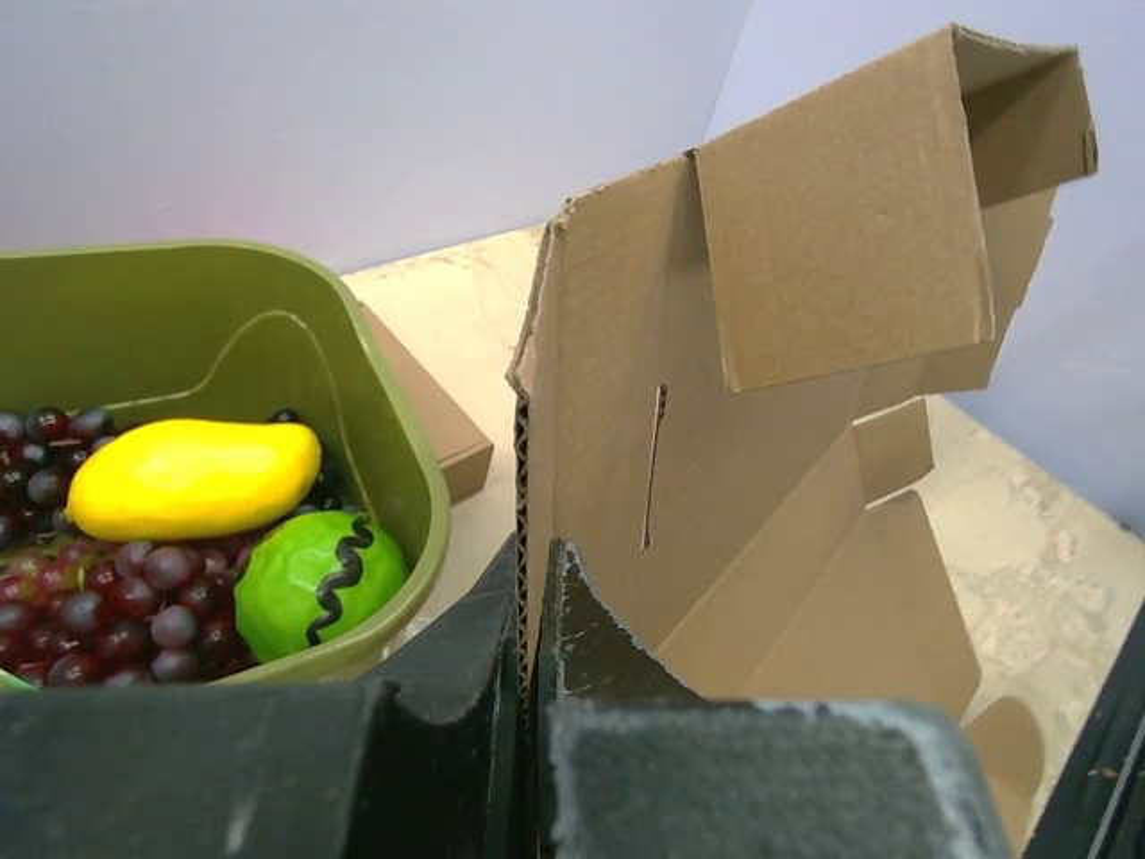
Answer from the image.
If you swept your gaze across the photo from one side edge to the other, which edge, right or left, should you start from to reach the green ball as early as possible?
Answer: left
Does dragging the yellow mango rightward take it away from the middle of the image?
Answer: no
